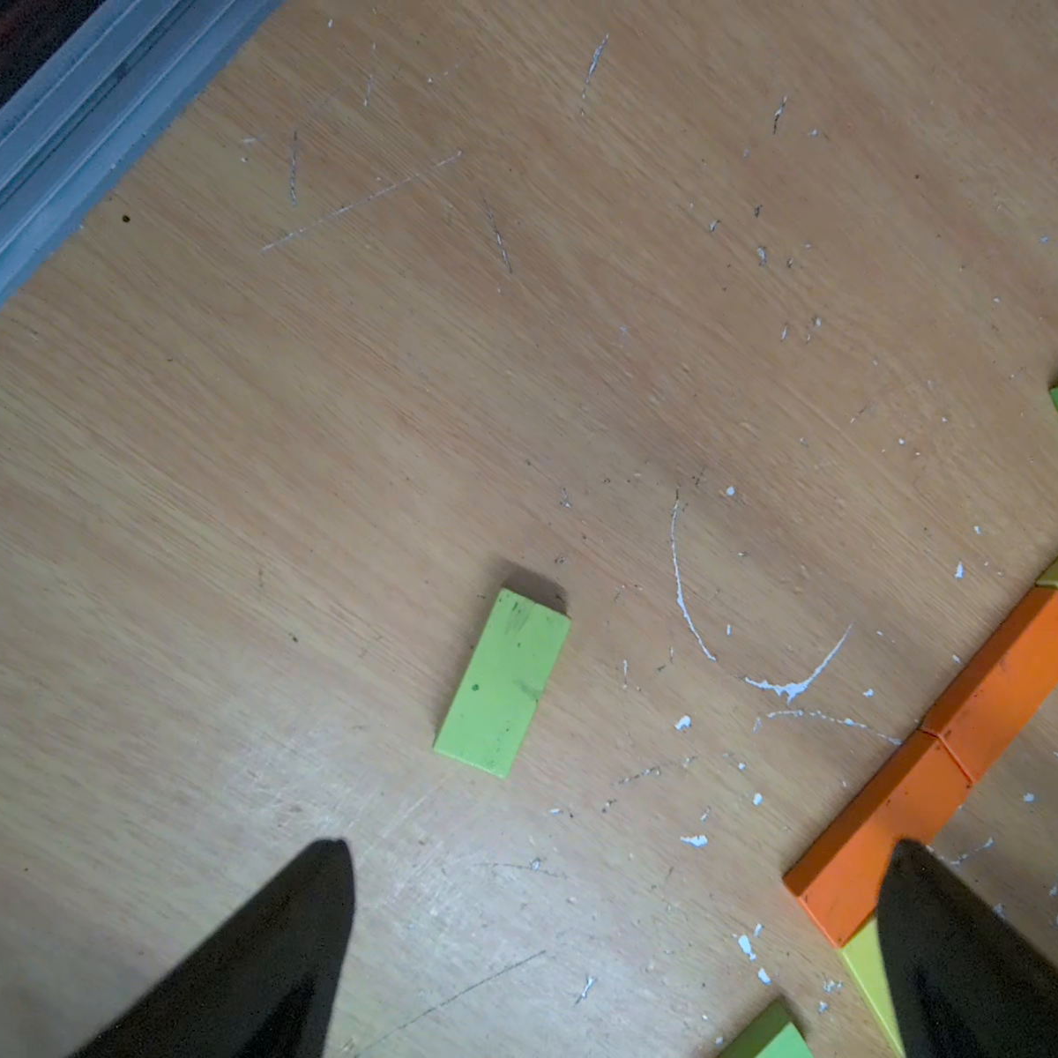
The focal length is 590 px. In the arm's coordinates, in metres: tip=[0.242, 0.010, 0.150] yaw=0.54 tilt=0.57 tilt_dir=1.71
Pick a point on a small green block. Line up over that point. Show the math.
Small green block: pixel (514, 659)
Going straight down, the gripper lands at: (514, 698)
Gap right in the picture ≈ 0.000 m
Gap up in the picture ≈ 0.014 m
Picture right, in the arm's axes = (cos(yaw), sin(yaw)) = (cos(0.54), sin(0.54)) = (0.858, 0.514)
Picture up, in the arm's axes = (-sin(yaw), cos(yaw)) = (-0.514, 0.858)
Move = gap right × picture right + gap up × picture up = 0.000 × (0.858, 0.514) + 0.014 × (-0.514, 0.858) = (-0.007, 0.012) m
Target = tip + move = (0.242, 0.010) + (-0.007, 0.012) = (0.235, 0.022) m
Length of the move = √((-0.007)² + 0.012²) = 0.014 m
Lined up to begin with (within 0.02 m)? 0.014 < 0.02, so yes
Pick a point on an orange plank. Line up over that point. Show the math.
Orange plank: pixel (913, 795)
Going straight down, the gripper lands at: (514, 698)
Gap right in the picture ≈ 0.171 m
Gap up in the picture ≈ -0.047 m
Picture right, in the arm's axes = (cos(yaw), sin(yaw)) = (cos(0.54), sin(0.54)) = (0.858, 0.514)
Picture up, in the arm's axes = (-sin(yaw), cos(yaw)) = (-0.514, 0.858)
Move = gap right × picture right + gap up × picture up = 0.171 × (0.858, 0.514) + (-0.047) × (-0.514, 0.858) = (0.171, 0.048) m
Target = tip + move = (0.242, 0.010) + (0.171, 0.048) = (0.413, 0.058) m
Length of the move = √(0.171² + 0.048²) = 0.178 m
Lined up to begin with (within 0.02 m)? 0.178 ≥ 0.02, so no
